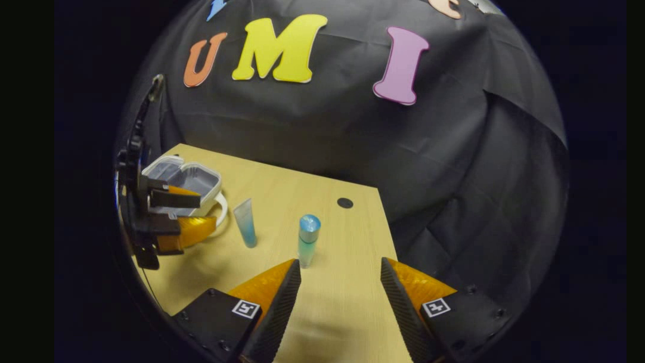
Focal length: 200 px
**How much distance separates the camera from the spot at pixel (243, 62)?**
23.5 in.

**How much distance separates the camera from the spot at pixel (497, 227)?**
22.4 in.

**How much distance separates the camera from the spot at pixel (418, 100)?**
24.5 in.

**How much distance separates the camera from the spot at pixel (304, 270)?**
15.5 in.

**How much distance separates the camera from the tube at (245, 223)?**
14.2 in.

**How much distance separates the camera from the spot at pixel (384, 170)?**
30.9 in.

